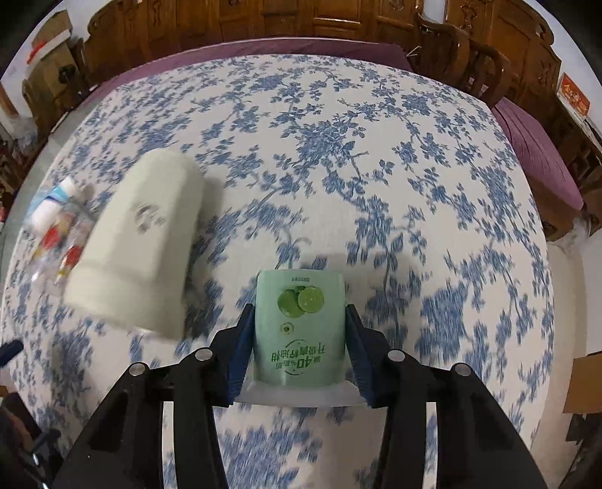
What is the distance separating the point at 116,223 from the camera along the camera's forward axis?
0.105 meters

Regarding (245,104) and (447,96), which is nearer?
(245,104)

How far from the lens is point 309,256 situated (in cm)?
17.8

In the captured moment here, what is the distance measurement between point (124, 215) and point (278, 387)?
5.01 inches

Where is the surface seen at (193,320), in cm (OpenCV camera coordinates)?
(-8.2, 5.2, 16.2)

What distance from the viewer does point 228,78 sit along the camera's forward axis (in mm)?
304

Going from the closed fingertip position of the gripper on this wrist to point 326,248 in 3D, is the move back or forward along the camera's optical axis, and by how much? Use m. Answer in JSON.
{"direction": "forward", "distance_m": 0.052}

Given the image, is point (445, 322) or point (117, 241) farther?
point (445, 322)

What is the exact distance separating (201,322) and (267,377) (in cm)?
9.5

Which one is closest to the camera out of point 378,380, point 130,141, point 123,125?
point 378,380

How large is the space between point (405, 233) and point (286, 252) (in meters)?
0.102

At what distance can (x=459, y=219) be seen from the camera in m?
0.188

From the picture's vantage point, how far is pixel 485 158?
0.733ft

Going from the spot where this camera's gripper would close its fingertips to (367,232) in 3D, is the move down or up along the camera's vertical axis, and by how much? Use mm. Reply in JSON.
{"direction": "up", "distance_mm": 54}

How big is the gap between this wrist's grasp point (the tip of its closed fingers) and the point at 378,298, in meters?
0.068

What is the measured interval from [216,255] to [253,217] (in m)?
0.045

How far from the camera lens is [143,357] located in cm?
14.9

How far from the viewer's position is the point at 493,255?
0.173 metres

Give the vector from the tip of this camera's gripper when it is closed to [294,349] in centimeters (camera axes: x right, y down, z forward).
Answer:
(-0.3, 0.4, -3.8)

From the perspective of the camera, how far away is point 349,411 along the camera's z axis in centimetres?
13.4

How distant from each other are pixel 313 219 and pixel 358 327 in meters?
0.113

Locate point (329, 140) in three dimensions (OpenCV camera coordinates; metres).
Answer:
(0.032, -0.122, 0.227)

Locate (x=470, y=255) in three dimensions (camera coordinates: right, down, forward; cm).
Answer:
(16.0, 0.2, 17.4)

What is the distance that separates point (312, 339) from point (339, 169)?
0.553 feet

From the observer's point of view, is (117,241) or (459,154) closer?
(117,241)

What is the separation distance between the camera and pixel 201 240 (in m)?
0.187

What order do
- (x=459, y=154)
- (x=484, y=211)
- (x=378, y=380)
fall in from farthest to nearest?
(x=459, y=154) > (x=484, y=211) > (x=378, y=380)
